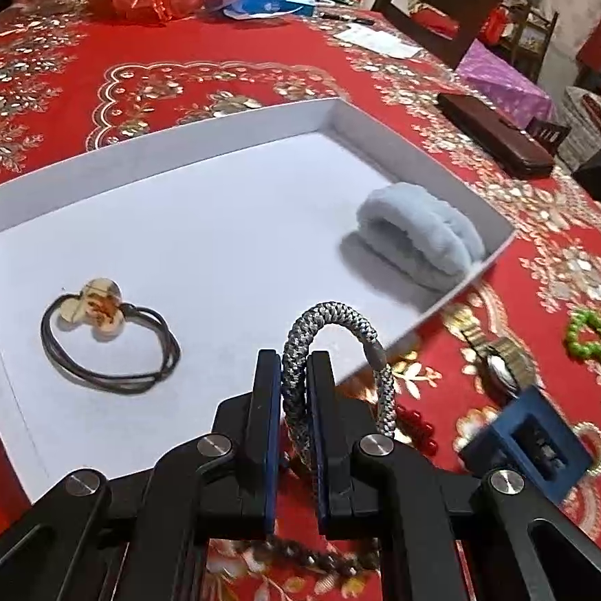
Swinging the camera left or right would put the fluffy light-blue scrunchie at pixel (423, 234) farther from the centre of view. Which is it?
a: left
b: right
a: left
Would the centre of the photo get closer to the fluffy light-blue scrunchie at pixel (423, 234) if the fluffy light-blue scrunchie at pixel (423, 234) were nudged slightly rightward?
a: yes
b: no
b: no
